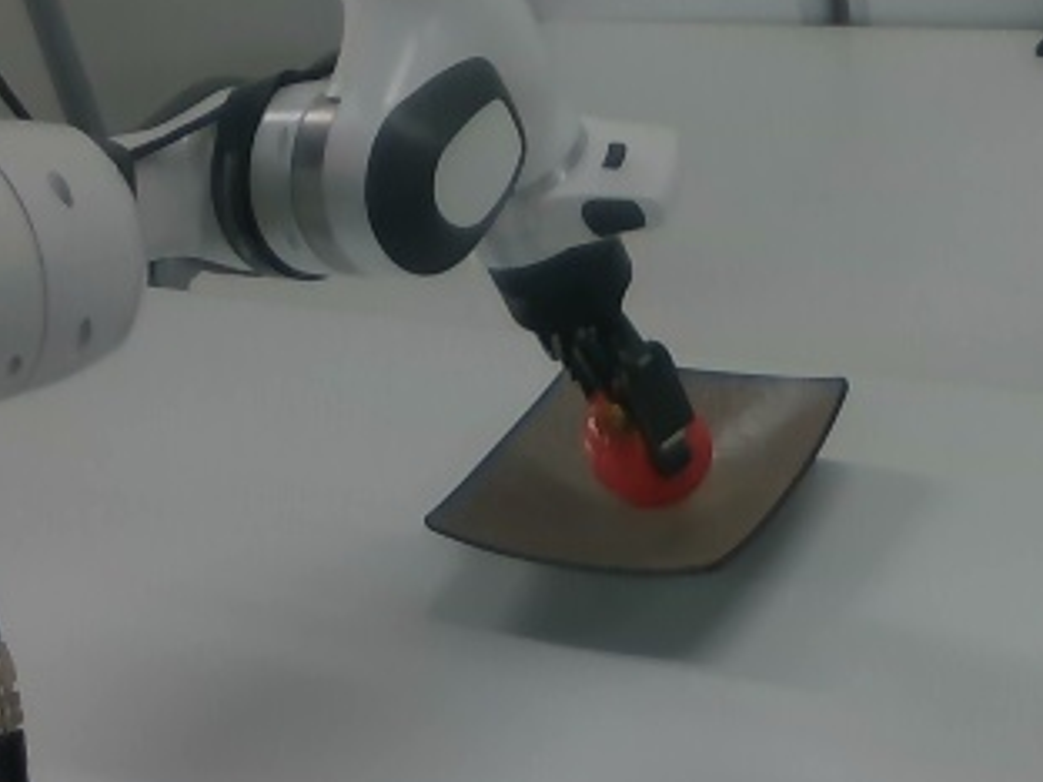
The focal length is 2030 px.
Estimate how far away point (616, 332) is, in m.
1.131
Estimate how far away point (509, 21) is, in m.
1.009
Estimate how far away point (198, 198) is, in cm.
99.4
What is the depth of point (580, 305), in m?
1.109
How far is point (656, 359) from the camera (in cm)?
111.2
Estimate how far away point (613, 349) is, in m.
1.132
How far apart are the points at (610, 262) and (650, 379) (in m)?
0.068
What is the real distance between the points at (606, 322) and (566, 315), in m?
0.024
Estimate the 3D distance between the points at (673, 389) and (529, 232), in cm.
12.8
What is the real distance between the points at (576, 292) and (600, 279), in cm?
1.5
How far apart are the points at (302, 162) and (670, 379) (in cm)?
25.8
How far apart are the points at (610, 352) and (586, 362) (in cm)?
2.4
